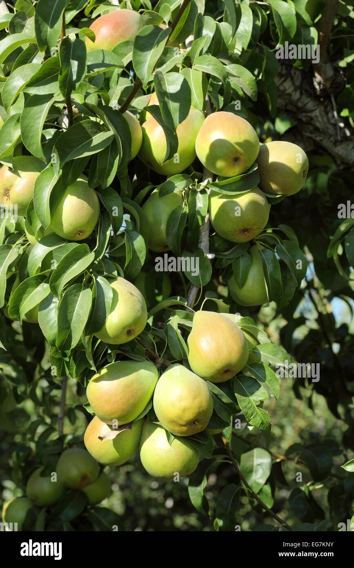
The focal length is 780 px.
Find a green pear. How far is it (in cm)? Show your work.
Position in the image: (216, 347)
Endpoints: (206, 311), (225, 380)
Span in the image = √((225 - 206)² + (380 - 311)²) = 72 px
Real span ≈ 8.1 cm
Depth = focal length × real span / span in the image = 780 × 8.1 / 72 = 87.8 cm
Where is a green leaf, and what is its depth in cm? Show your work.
Position in the image: (34, 122)
Endpoints: (31, 153), (39, 95)
Span in the image = √((39 - 31)² + (153 - 95)²) = 59 px
Real span ≈ 6.3 cm
Depth = focal length × real span / span in the image = 780 × 6.3 / 59 = 83.3 cm
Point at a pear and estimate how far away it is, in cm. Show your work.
Position in the image: (182, 401)
Endpoints: (171, 365), (192, 435)
Span in the image = √((192 - 171)² + (435 - 365)²) = 73 px
Real span ≈ 8.0 cm
Depth = focal length × real span / span in the image = 780 × 8.0 / 73 = 85.5 cm
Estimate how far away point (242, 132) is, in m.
0.94
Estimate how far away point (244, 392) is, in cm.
90.8
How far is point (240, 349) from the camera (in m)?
0.89
